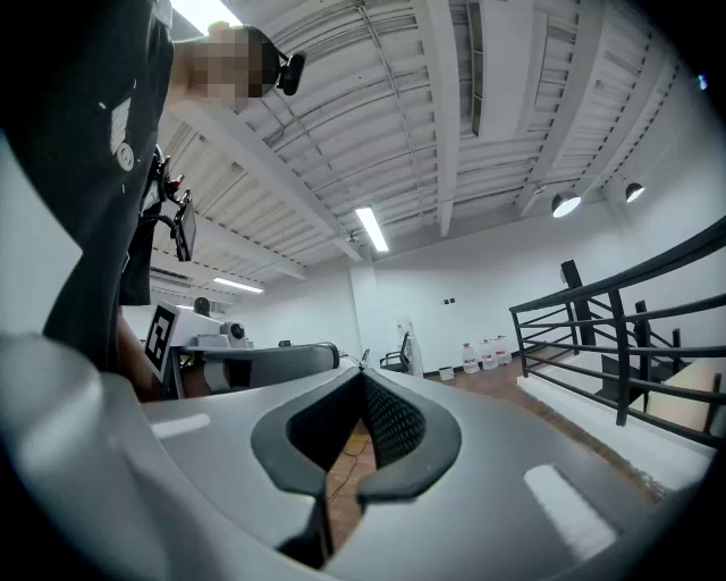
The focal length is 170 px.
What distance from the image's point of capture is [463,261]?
9.550 feet

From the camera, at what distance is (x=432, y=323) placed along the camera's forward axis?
2.912 metres

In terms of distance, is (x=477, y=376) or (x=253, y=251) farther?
(x=253, y=251)

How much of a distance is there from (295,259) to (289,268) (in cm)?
23.4

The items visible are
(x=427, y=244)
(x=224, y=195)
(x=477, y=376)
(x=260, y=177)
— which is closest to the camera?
(x=260, y=177)

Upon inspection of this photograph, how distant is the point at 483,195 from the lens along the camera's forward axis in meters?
2.447

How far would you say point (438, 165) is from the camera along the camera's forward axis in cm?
178.8

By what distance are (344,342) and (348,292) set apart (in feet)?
3.306

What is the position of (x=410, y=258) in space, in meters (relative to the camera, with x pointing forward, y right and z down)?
(3.261, 0.913, -0.548)

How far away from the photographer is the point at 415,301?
3.081m

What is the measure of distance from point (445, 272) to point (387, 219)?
1.433 m

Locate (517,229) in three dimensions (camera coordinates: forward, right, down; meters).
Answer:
(2.594, 3.016, -1.102)

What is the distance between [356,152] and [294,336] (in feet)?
12.003

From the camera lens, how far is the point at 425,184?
2155 mm

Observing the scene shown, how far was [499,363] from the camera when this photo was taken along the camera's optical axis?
86.56 inches

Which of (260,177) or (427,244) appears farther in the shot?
(427,244)

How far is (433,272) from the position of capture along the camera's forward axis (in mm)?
3068

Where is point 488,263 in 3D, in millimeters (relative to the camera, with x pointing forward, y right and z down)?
(2736, 2295, -411)

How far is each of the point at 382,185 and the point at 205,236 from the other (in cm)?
258.3

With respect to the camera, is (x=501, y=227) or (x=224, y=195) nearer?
(x=224, y=195)

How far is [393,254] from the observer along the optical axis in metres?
3.392

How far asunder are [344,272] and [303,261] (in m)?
0.983

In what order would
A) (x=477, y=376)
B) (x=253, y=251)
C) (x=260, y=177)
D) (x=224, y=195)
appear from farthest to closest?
(x=253, y=251) → (x=477, y=376) → (x=224, y=195) → (x=260, y=177)
